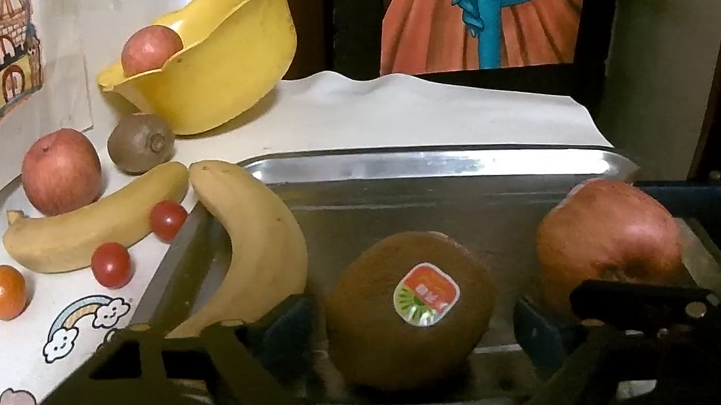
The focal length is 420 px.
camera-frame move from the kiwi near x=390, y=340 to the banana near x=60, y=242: 19.8 centimeters to the left, 1.8 centimeters up and 5.8 centimeters forward
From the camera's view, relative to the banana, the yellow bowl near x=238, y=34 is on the right.
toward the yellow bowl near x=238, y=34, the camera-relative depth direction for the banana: farther
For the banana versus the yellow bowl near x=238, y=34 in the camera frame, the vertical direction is down.
